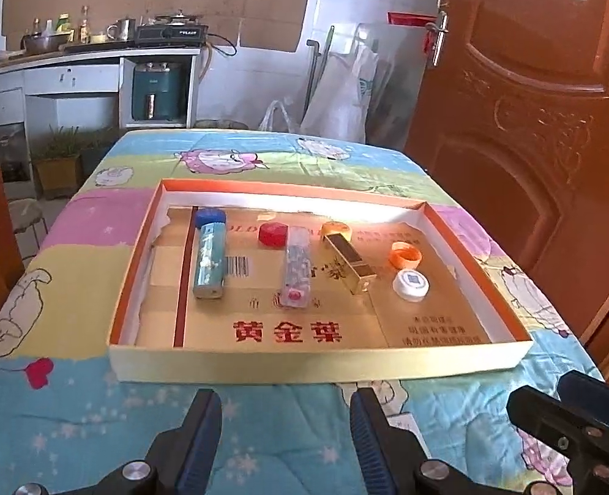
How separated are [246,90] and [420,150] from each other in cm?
125.8

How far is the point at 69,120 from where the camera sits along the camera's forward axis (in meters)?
1.668

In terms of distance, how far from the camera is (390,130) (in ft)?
5.431

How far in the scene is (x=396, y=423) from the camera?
19.6 cm

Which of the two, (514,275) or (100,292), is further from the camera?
(514,275)

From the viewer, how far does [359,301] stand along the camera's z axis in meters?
0.296

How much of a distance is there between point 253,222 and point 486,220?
2.154 feet

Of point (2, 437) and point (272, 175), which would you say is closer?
point (2, 437)

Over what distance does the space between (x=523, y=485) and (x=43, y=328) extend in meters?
0.341

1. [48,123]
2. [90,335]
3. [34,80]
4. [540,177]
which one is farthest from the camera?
[48,123]

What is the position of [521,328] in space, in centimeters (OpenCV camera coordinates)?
(17.7, 6.0, 26.2)

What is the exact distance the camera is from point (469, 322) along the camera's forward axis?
30.4 cm

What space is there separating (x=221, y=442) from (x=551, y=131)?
0.780 metres

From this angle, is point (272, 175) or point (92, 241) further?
point (272, 175)

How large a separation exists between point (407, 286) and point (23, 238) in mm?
1605

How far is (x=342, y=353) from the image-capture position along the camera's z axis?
0.687ft

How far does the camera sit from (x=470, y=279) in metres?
0.335

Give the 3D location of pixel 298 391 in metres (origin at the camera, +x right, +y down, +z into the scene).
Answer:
(-0.003, 0.087, 0.216)

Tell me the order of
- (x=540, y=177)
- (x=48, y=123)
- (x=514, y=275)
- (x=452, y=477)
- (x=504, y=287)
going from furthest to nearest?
(x=48, y=123) > (x=540, y=177) > (x=514, y=275) > (x=504, y=287) > (x=452, y=477)

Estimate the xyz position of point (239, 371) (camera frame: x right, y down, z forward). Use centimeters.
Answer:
(-3.7, 7.1, 20.6)

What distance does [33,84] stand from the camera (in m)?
1.278

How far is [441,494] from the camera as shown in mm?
63

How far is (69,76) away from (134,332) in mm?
1658
